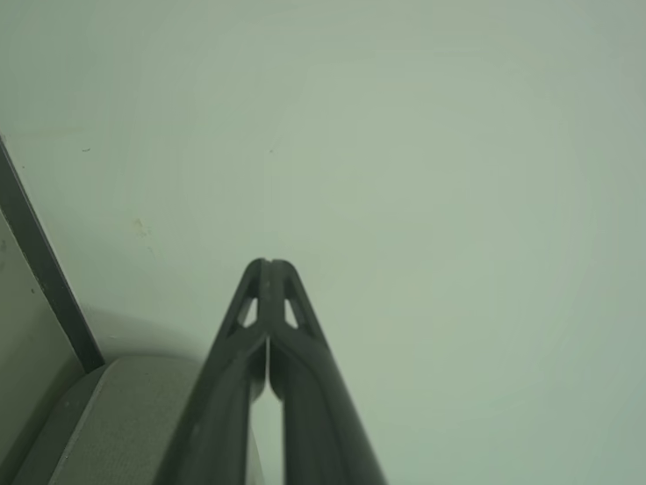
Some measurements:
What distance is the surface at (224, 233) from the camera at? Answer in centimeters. About 64.5 cm.
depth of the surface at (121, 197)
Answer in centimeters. About 61.0 cm.
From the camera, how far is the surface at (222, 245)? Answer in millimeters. About 656 mm.
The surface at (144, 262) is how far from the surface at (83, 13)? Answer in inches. About 14.5 in.
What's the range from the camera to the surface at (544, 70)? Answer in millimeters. About 525 mm.
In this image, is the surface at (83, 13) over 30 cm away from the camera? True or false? True.
